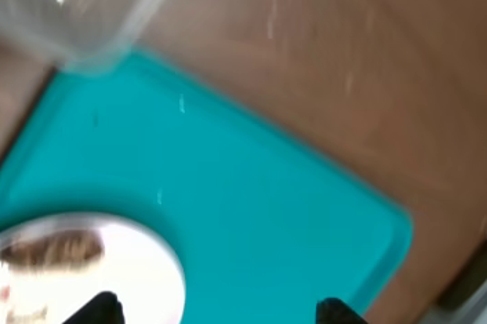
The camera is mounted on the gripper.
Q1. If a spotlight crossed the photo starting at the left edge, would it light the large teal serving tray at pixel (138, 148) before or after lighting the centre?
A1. Before

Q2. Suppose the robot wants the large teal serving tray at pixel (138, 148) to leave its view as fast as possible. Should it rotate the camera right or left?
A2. Right

